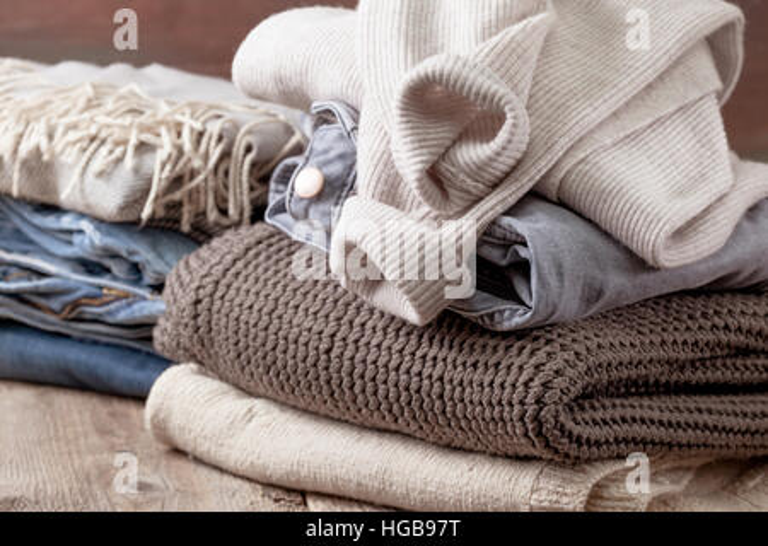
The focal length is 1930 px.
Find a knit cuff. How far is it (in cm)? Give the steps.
Pixel: (456, 132)
Edges: (453, 214), (461, 57)
Span in pixels = √((461 − 453)² + (214 − 57)²) = 157 px
Physical span ≈ 8.7 cm
Distance from the camera = focal length × physical span / span in pixels = 1930 × 8.7 / 157 = 106.9 cm
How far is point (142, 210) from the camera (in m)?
1.291
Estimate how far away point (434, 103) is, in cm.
107.1
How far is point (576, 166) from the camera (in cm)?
109.3
